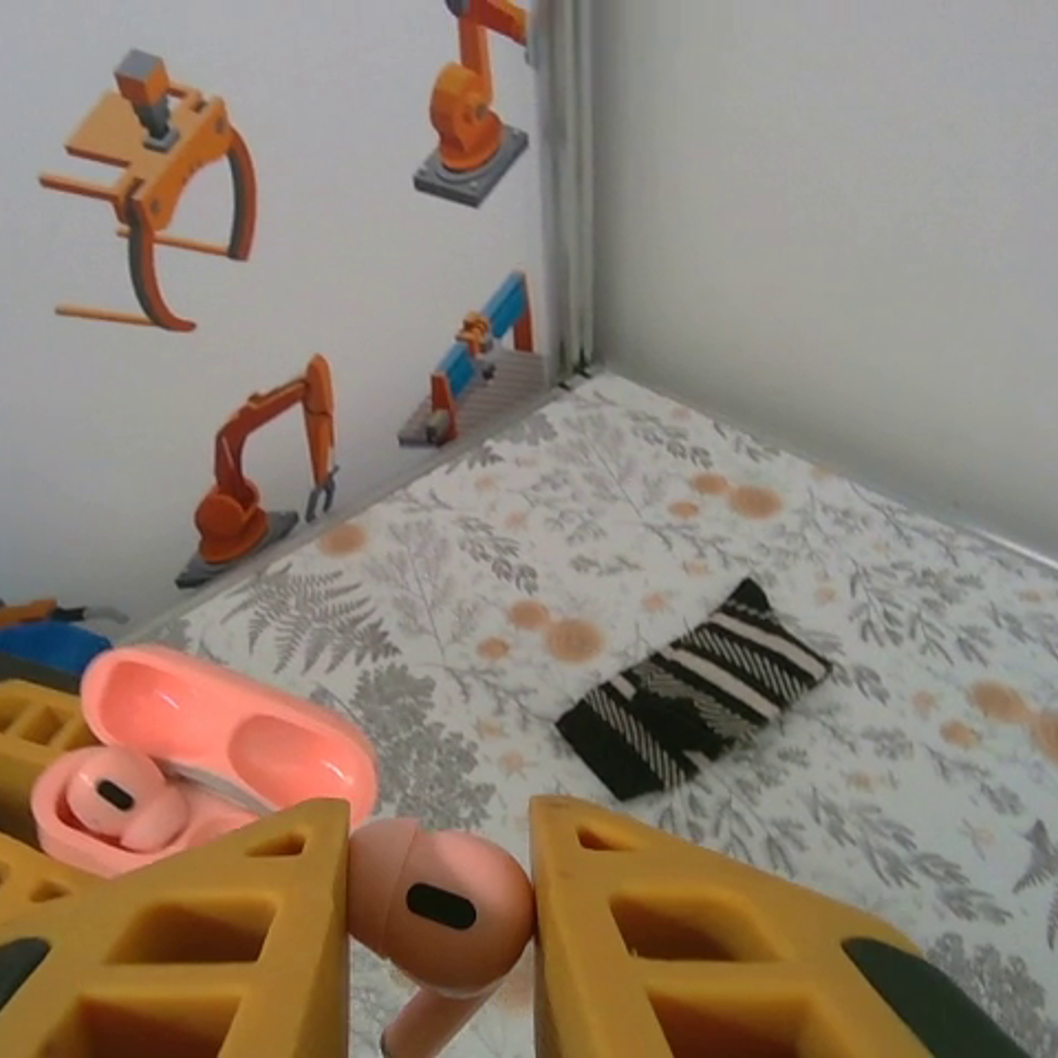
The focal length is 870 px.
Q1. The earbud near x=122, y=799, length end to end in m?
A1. approximately 0.021 m

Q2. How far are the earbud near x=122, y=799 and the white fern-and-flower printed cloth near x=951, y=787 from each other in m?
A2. approximately 0.487 m

